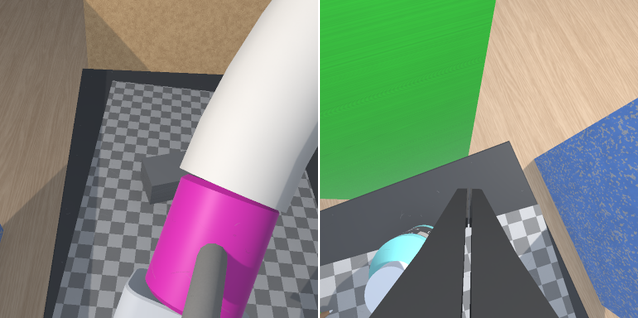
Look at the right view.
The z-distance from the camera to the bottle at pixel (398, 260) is 14.2 cm.
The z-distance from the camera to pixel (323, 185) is 51.4 cm.
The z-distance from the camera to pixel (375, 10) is 16.6 cm.
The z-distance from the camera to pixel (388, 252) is 15.1 cm.
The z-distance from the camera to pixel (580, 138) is 65.0 cm.
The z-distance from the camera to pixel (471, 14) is 20.8 cm.
